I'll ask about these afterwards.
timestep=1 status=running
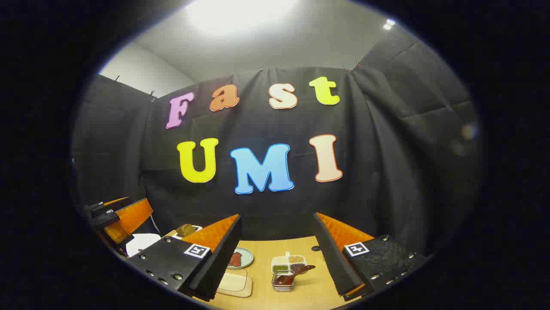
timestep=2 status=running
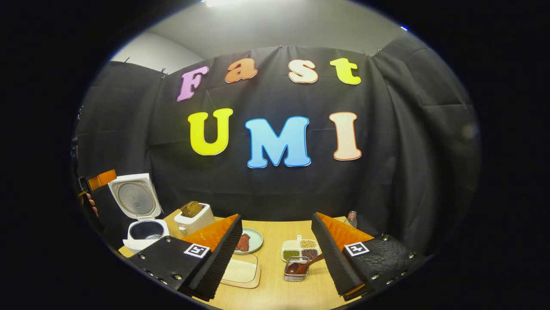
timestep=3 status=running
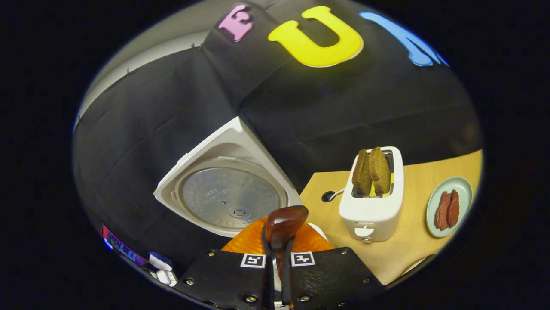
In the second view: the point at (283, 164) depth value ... 699 millimeters
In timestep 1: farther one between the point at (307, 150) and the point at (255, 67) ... The point at (255, 67)
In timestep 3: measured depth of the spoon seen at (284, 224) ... 80 millimeters
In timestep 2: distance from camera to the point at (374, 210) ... 618 millimeters
